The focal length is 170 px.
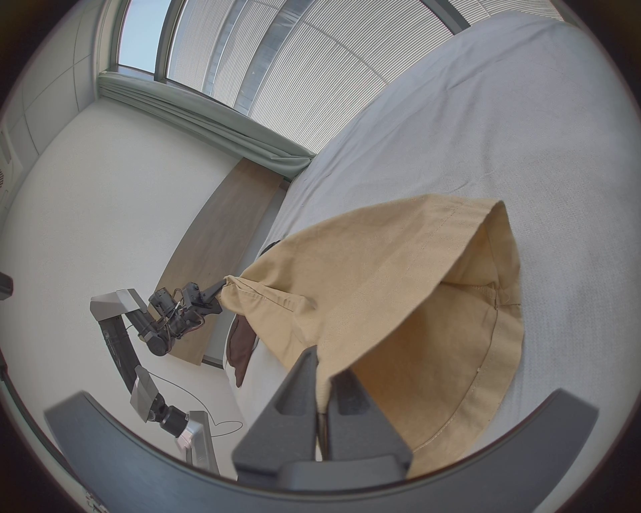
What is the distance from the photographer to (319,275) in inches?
8.71

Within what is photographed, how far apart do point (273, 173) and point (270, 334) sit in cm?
142.3

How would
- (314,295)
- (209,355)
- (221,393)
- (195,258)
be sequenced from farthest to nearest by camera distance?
(195,258), (209,355), (221,393), (314,295)

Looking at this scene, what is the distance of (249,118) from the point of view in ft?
3.130

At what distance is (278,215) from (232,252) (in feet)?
1.246

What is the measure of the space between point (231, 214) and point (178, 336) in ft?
3.040

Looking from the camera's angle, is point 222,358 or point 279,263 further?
point 222,358

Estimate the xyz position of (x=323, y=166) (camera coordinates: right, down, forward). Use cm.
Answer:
(1.6, -42.8, 76.5)

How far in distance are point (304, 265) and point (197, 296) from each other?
0.960 ft

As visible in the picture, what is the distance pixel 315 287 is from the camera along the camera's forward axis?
0.221 metres

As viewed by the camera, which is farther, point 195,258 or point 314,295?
point 195,258

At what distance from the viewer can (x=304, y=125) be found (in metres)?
1.056

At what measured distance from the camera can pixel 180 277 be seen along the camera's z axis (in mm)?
815

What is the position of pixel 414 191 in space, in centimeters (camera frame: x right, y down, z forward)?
(13.3, -9.2, 21.5)

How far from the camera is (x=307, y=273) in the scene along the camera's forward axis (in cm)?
24.7

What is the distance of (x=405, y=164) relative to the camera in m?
0.258

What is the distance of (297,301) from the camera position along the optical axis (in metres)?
0.232

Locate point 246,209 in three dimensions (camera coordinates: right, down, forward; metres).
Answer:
(-0.523, -0.332, 1.148)

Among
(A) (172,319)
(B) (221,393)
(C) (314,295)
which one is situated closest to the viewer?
(C) (314,295)

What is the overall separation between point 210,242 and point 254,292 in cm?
88.6

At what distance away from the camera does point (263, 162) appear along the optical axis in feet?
3.891

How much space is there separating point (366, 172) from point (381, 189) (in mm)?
107

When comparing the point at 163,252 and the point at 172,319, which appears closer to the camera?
the point at 172,319
